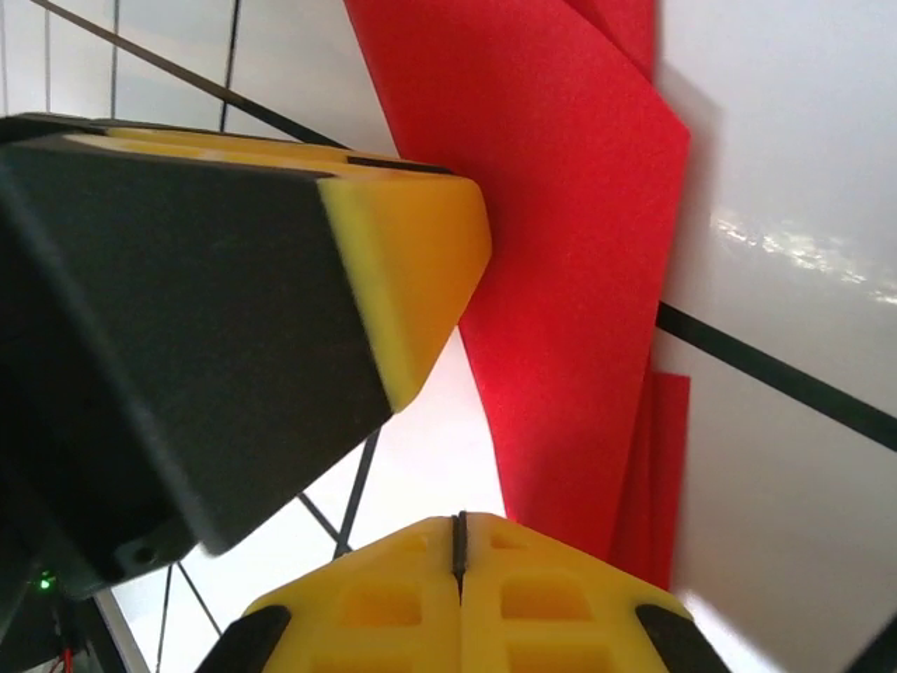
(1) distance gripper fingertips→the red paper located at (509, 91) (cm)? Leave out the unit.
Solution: 8.0
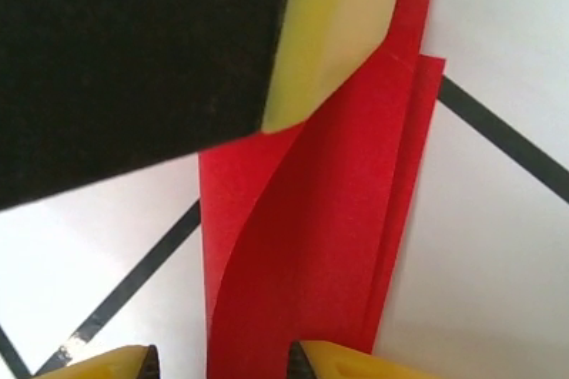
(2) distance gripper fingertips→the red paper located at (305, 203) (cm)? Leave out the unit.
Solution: 3.3
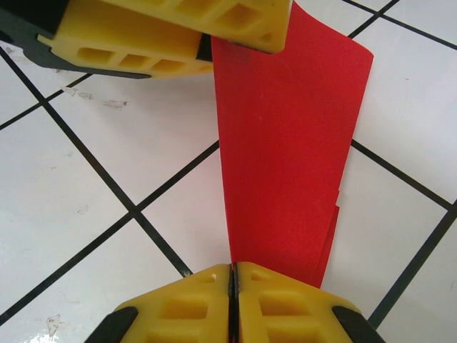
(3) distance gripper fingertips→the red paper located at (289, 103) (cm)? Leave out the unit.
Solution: 8.5
